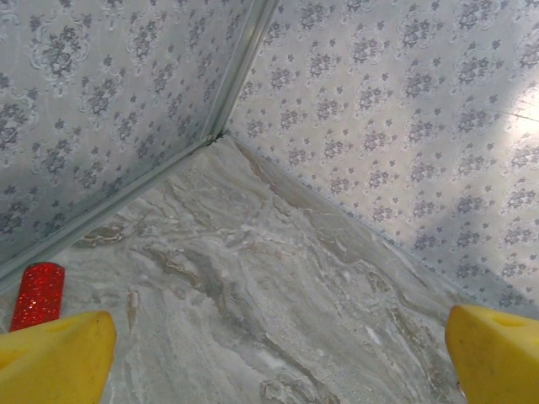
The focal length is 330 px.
Query: Compared with the jaws, is the red glittery cylinder at [38, 295] on the left or the right?
Result: left
Query: How far to go forward till I'm level with the red glittery cylinder at [38, 295], in inches?
Result: 7.3 inches
